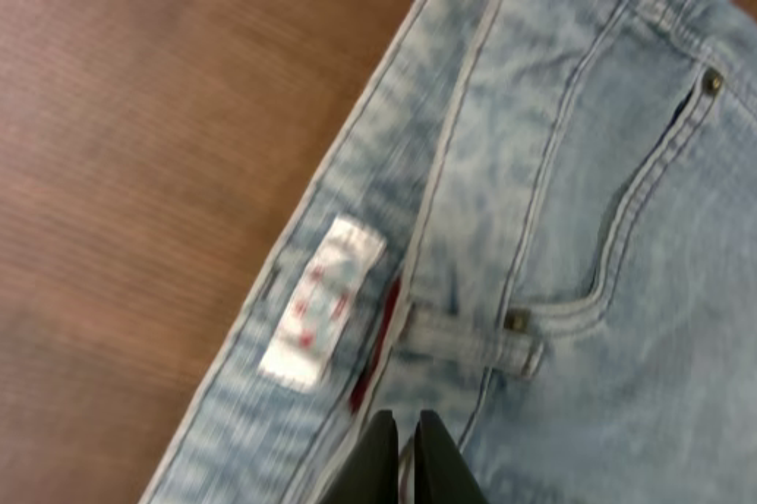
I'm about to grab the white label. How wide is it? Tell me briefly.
Best guess: 18 mm.
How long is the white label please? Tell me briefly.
It measures roughly 54 mm.
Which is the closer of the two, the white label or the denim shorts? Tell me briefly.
The closer one is the white label.
